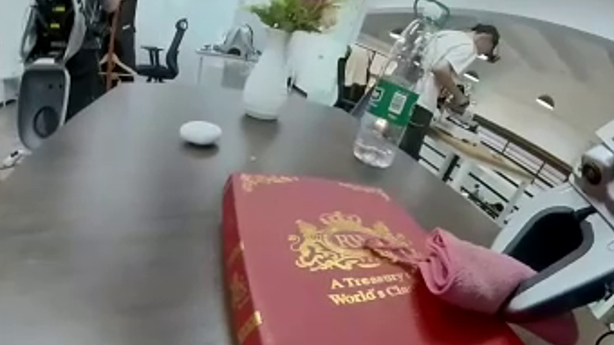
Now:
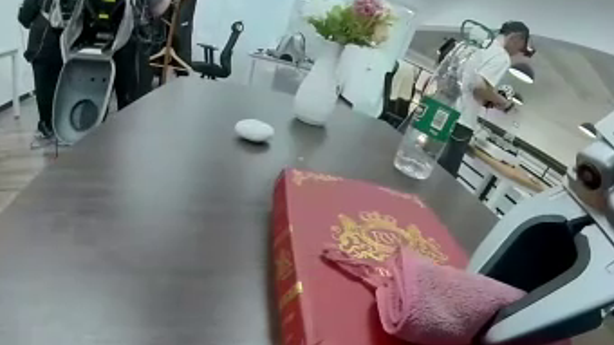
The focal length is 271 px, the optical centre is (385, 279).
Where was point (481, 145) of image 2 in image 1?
[441, 125]
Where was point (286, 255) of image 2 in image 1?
[240, 279]
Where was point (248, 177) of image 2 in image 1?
[197, 185]
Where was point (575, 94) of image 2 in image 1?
[529, 67]
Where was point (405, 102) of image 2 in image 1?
[360, 87]
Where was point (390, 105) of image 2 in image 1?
[346, 92]
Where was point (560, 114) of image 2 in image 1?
[517, 89]
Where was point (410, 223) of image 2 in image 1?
[377, 219]
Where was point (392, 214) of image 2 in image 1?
[356, 212]
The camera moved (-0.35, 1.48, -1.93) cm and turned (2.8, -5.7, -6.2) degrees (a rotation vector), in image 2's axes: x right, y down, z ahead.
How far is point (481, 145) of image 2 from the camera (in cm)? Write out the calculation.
In image 1: (441, 125)
Lens distortion: too large to triangulate
Estimated depth ≈ 181.5 cm
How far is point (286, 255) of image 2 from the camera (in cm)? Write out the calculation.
In image 1: (240, 279)
Lens distortion: too large to triangulate
Estimated depth ≈ 17.8 cm
